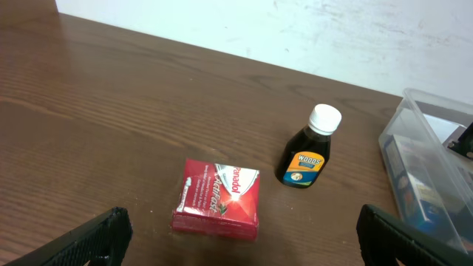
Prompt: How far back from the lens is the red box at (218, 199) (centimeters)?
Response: Its depth is about 23.9 cm.

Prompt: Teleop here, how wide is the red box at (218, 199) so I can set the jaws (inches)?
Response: About 3.0 in.

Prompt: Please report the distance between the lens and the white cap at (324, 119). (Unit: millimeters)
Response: I'd say 249 mm.

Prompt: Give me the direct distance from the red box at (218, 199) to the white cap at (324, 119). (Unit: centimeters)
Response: Roughly 13.6 cm.

